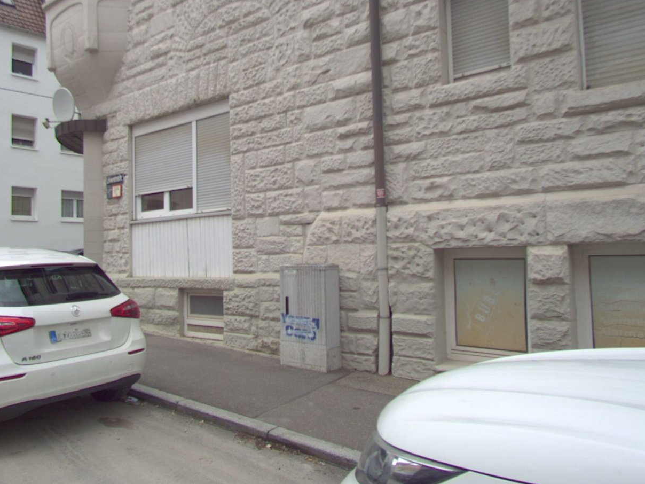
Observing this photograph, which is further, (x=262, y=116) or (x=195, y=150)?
(x=195, y=150)

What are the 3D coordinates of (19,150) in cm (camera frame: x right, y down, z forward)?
(-1195, -348, 1955)

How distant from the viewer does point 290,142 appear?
6397mm

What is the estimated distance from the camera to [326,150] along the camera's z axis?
6.10m

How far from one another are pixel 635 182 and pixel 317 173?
299 cm

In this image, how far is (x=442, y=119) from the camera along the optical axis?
5.40 m

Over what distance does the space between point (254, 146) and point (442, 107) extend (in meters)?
2.43

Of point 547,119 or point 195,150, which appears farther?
point 195,150

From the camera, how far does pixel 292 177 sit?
637 cm

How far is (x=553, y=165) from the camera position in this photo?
16.1 feet

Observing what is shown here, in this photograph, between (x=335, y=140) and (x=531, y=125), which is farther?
(x=335, y=140)

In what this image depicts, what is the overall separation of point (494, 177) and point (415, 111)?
102 centimetres

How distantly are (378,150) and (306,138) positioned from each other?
1.00 meters

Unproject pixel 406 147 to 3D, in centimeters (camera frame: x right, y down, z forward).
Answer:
(84, -95, 564)

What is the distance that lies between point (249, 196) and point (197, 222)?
105 cm

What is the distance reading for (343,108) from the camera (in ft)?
19.7

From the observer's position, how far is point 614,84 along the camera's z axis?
4824 millimetres

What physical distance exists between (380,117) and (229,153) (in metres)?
2.33

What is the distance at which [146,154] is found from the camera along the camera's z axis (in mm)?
8089

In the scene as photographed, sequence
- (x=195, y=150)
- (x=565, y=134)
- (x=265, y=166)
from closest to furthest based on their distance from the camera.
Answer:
(x=565, y=134) < (x=265, y=166) < (x=195, y=150)

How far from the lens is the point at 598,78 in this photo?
191 inches

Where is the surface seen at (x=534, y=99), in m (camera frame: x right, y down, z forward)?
(1.83, -1.22, 4.95)

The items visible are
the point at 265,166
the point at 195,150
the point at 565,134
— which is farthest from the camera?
the point at 195,150
